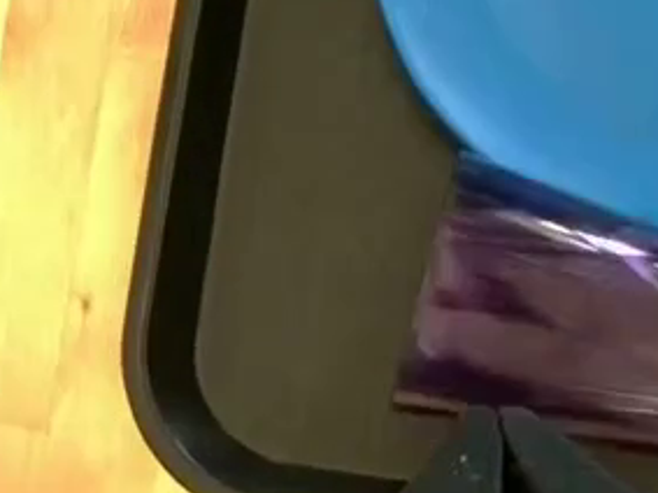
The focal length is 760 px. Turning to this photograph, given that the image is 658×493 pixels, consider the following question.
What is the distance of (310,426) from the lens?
1.002ft

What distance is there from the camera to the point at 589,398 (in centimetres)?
28.2

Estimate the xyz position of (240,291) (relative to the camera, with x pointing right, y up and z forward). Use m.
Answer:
(-0.035, -0.019, 0.316)

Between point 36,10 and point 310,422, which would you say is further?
point 36,10

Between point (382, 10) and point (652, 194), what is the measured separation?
0.127 meters

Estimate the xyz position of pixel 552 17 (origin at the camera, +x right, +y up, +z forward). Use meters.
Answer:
(0.089, 0.091, 0.298)

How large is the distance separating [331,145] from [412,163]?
34mm

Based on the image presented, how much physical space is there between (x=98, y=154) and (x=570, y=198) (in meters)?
0.195

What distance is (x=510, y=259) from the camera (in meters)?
0.290

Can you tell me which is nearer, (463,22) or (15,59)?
(463,22)

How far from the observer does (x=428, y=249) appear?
0.994 ft

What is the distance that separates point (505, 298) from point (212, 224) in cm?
12.3

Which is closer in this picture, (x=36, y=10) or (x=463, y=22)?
(x=463, y=22)

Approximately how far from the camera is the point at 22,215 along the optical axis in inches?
13.26

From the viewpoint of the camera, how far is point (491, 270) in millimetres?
292

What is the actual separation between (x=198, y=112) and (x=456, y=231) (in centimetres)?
11.3

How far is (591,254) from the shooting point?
28.4cm

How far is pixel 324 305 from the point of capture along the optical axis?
1.014ft

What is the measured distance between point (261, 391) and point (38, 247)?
112 mm

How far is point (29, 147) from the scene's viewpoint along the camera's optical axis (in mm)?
339

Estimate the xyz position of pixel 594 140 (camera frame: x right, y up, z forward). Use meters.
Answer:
(0.105, 0.042, 0.291)
